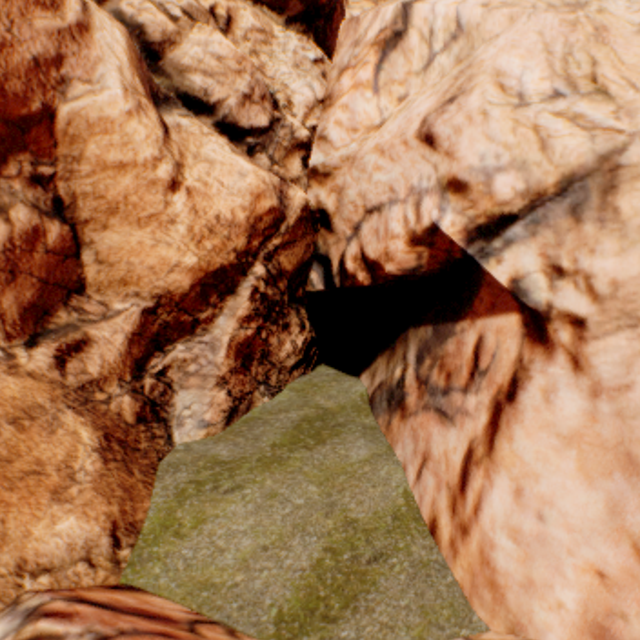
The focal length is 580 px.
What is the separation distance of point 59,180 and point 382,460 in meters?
7.20

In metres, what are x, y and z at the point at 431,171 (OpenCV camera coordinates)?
(1.96, -2.49, 10.09)

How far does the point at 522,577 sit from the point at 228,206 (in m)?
7.83

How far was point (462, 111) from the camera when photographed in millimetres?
9552

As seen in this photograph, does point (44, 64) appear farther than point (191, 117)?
No

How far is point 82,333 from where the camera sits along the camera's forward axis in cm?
1033

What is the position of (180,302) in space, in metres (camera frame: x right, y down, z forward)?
(-2.52, -0.26, 11.35)

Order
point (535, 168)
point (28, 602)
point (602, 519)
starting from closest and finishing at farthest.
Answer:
point (602, 519) < point (28, 602) < point (535, 168)

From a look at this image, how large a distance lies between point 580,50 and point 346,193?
4.98 meters

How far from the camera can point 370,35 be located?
12.4m

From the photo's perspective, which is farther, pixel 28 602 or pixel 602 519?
pixel 28 602

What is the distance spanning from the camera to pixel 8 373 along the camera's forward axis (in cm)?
898

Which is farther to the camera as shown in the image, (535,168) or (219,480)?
(219,480)

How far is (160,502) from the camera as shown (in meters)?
10.5

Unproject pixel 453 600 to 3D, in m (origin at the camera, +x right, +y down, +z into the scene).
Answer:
(1.93, 4.07, 7.86)

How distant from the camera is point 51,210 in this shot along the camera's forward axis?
31.0ft

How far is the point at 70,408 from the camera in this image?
973cm

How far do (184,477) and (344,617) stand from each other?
4469 millimetres

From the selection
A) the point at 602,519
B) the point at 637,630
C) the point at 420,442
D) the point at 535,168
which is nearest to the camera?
the point at 637,630

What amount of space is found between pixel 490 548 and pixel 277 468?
4754 millimetres

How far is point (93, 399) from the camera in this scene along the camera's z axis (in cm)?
1031

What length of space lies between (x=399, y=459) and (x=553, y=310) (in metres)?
4.77

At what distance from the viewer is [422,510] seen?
9740 mm
